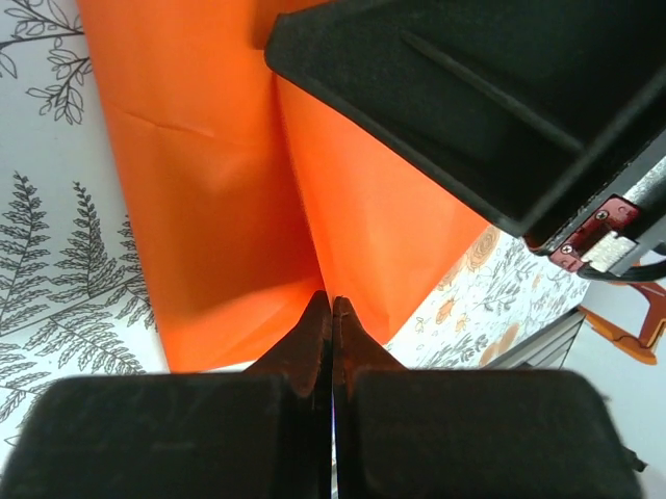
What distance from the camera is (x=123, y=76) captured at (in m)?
0.101

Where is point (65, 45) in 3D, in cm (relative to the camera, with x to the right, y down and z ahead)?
(-6.2, -4.8, 9.5)

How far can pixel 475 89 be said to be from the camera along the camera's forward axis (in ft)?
0.289

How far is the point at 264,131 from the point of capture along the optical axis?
129 mm

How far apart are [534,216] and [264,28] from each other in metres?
0.088

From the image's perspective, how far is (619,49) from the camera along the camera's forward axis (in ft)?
0.264

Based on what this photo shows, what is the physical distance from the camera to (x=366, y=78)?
95mm

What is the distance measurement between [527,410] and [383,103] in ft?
0.261

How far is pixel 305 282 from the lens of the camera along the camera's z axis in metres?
0.170

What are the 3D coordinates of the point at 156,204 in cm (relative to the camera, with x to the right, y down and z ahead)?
(-5.1, -1.4, 12.0)

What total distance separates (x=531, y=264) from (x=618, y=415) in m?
0.450

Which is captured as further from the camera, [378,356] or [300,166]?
[300,166]

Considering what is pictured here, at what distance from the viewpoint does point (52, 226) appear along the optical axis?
10.8 centimetres

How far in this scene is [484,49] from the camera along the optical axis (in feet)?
0.281

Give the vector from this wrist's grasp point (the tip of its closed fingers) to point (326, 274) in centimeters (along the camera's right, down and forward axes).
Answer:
(-0.2, -0.9, 1.2)

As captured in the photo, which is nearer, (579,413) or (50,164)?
(579,413)

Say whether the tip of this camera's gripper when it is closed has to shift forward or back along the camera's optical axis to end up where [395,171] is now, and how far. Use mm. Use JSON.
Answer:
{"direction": "forward", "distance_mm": 19}

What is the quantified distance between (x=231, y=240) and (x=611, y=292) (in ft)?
2.227

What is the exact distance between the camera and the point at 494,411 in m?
0.032

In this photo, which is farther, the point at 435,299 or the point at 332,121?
the point at 435,299

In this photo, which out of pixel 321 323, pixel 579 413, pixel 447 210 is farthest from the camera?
pixel 447 210

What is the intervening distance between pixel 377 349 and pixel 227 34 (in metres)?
0.091

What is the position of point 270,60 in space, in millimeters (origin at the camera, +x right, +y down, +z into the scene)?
(-15, -49, 105)

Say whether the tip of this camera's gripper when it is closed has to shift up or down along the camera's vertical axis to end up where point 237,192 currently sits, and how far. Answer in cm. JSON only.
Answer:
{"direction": "up", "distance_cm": 3.8}

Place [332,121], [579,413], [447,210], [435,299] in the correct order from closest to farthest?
[579,413] < [332,121] < [447,210] < [435,299]

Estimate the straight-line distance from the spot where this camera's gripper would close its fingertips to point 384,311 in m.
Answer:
0.061

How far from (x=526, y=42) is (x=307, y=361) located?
0.080 metres
